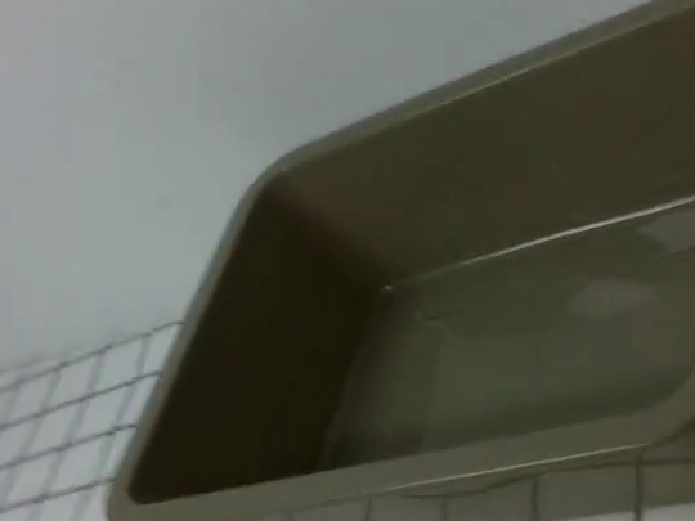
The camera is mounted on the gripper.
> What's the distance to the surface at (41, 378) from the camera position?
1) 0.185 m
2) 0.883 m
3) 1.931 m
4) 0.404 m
2
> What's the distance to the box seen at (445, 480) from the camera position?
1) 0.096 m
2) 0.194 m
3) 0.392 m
3
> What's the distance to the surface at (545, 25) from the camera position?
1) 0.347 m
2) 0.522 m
2
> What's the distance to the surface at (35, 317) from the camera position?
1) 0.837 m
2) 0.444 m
1
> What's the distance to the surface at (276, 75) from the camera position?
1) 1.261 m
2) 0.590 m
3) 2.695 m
2
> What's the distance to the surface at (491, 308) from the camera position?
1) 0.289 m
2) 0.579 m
2
